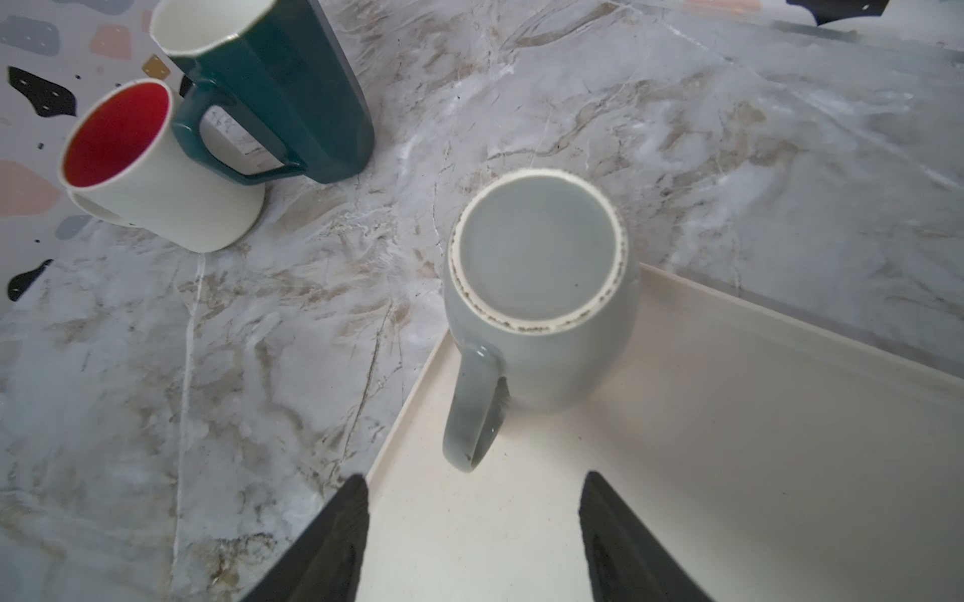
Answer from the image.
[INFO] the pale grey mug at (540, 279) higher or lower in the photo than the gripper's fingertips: Higher.
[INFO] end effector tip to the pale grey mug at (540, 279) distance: 2 inches.
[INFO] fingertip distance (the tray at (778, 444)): 6 inches.
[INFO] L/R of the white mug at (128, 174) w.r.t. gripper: Left.
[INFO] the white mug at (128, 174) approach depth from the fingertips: 6 inches.
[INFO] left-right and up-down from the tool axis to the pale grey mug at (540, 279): 1 inch to the right / 2 inches up.
